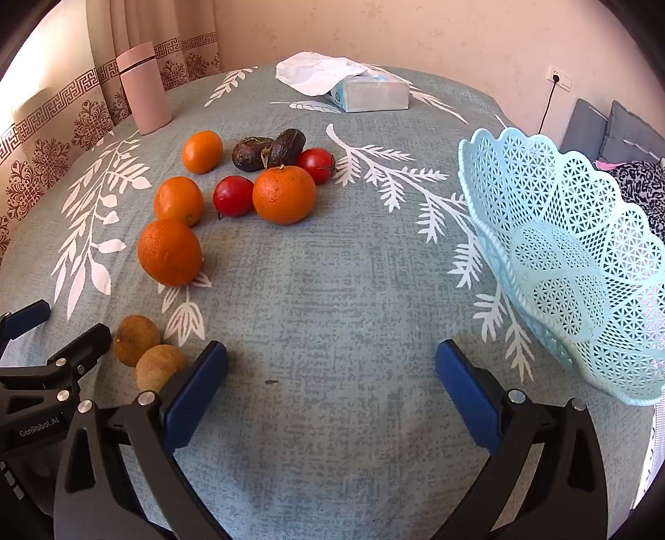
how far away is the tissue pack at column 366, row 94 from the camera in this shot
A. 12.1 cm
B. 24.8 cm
B

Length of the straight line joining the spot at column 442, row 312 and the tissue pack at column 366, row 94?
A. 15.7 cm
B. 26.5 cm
B

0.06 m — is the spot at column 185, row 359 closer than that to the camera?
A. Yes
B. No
B

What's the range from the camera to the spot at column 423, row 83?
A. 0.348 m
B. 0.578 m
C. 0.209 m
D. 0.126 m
A

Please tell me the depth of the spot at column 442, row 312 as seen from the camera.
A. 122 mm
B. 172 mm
A

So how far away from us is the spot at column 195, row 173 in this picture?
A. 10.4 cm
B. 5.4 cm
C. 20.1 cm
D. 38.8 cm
C

